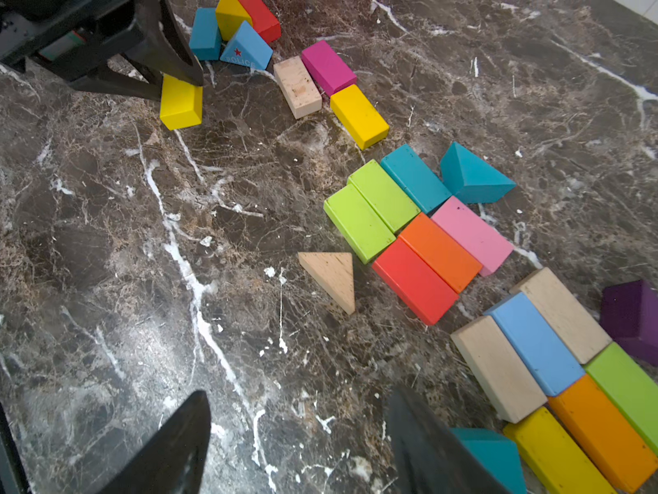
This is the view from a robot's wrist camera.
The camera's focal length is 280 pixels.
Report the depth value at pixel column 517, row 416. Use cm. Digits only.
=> 19.7
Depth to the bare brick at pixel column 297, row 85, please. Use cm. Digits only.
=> 27.4
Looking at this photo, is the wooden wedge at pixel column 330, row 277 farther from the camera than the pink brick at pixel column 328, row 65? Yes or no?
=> No
